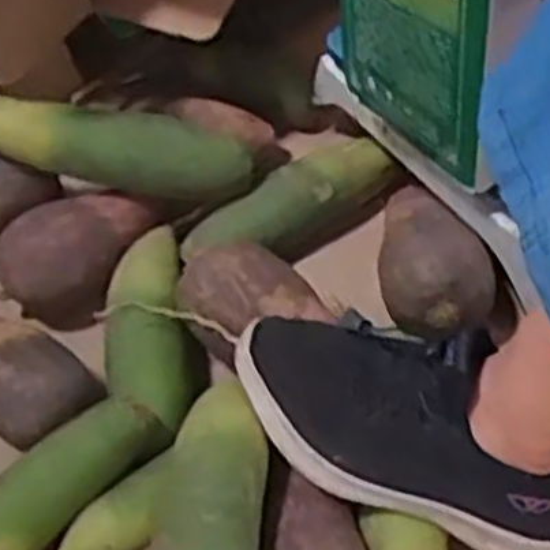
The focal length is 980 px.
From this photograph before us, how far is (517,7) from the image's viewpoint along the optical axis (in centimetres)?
53.5

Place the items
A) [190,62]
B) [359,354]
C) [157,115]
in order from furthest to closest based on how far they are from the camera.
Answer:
1. [190,62]
2. [157,115]
3. [359,354]

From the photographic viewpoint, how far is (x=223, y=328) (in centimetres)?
66.4

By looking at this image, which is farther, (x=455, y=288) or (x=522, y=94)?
(x=455, y=288)

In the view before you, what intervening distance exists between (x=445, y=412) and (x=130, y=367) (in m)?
0.25

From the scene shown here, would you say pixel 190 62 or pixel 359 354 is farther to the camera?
pixel 190 62

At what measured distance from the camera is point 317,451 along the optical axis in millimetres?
576

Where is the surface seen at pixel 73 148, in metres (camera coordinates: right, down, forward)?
(-0.147, -0.092, 0.734)

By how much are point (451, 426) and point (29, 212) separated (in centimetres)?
37.2

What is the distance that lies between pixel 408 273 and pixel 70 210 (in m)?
0.26

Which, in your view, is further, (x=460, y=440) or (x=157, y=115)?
(x=157, y=115)

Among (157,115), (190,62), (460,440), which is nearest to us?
(460,440)

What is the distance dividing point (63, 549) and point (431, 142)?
1.171ft

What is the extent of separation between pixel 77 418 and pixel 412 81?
304mm

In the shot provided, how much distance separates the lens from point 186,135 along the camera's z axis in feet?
2.48

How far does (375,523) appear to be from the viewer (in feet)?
1.91

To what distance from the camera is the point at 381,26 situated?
2.060 ft

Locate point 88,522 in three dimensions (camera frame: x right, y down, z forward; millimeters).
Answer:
(-118, 156, 617)

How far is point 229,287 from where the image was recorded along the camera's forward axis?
2.209 feet

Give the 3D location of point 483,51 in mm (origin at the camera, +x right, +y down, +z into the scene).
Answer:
(120, -128, 566)

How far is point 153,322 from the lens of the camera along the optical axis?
27.13 inches

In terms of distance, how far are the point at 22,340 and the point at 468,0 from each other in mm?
365

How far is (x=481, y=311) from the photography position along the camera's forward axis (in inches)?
26.31
